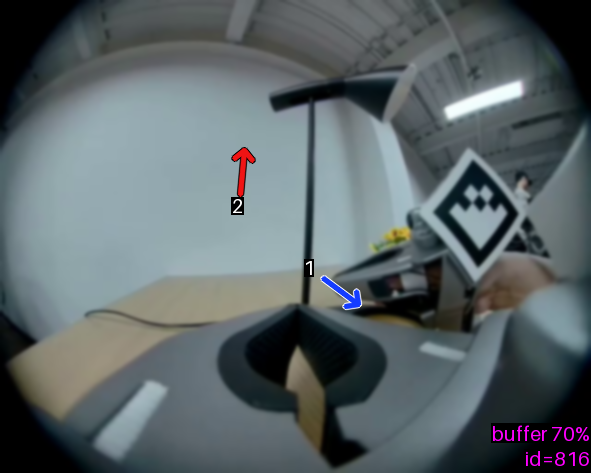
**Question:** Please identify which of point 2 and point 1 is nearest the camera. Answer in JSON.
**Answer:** {"value": "point 1"}

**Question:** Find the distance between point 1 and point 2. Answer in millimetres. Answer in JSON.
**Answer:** {"value_mm": 837}

